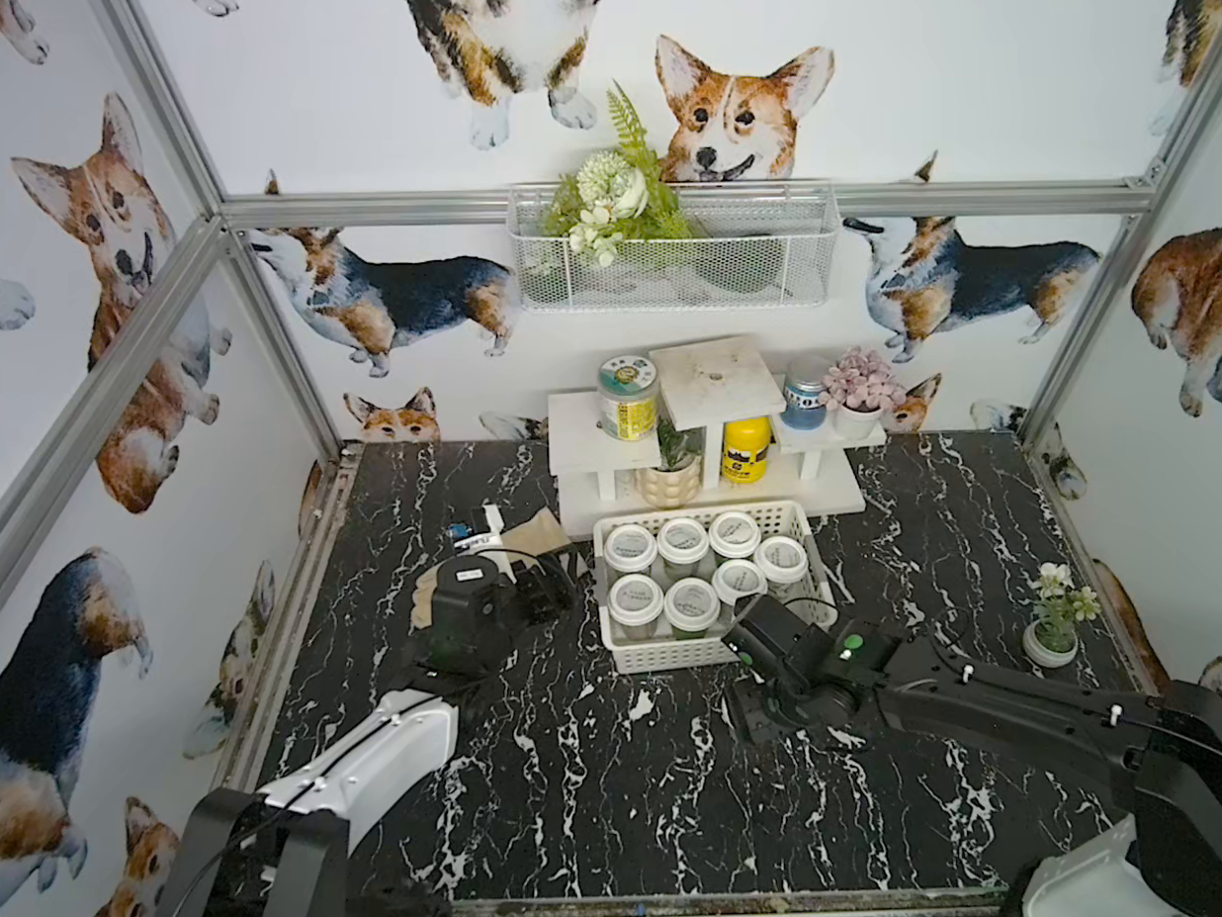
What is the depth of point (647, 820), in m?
0.85
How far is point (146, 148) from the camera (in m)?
0.83
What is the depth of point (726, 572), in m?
0.98
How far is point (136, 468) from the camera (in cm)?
79.2
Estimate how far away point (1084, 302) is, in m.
1.09
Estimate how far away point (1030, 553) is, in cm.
109.8
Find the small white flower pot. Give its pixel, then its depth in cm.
(1051, 640), 94.2 cm
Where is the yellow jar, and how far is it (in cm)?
(746, 440), 109.0 cm
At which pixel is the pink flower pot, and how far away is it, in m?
(857, 388), 0.943 m
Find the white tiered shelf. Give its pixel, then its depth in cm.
(723, 442), 108.9 cm
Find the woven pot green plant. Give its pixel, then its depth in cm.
(674, 480), 107.8 cm
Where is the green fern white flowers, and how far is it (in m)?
(624, 196), 0.785 m
